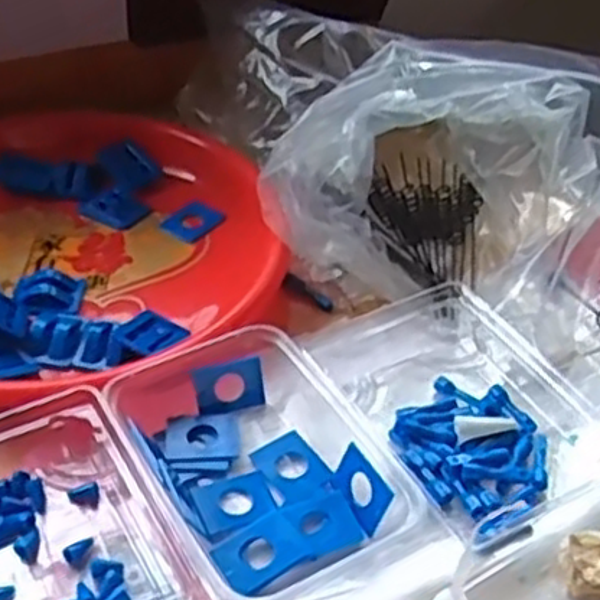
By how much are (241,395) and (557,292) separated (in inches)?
9.36

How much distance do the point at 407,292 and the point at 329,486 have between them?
0.555 feet

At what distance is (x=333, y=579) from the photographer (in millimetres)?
455

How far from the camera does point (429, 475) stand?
0.500 meters

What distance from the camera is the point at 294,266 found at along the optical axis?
2.079ft

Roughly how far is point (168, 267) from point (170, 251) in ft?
0.050

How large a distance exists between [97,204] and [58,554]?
11.46 inches

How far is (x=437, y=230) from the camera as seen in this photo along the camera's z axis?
2.219ft

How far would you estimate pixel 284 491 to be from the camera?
49.7cm

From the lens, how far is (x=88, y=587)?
0.444 meters

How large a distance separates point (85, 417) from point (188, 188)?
246 mm

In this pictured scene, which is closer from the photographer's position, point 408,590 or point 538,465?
point 408,590

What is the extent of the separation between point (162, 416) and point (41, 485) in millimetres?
76

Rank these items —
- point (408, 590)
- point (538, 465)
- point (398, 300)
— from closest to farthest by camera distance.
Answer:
point (408, 590)
point (538, 465)
point (398, 300)

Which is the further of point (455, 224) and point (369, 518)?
point (455, 224)

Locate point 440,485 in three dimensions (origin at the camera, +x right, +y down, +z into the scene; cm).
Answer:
(7.7, 10.1, 49.4)

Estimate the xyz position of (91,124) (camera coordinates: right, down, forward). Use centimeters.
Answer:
(-15.5, -13.0, 69.2)

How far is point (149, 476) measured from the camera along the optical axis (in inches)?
18.23

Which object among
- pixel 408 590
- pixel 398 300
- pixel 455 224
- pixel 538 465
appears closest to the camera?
pixel 408 590

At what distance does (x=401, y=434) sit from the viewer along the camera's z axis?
52.0 centimetres

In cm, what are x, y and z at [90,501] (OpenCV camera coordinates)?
(-11.2, 10.8, 48.9)

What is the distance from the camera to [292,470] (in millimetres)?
509

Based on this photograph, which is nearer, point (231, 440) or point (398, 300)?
point (231, 440)
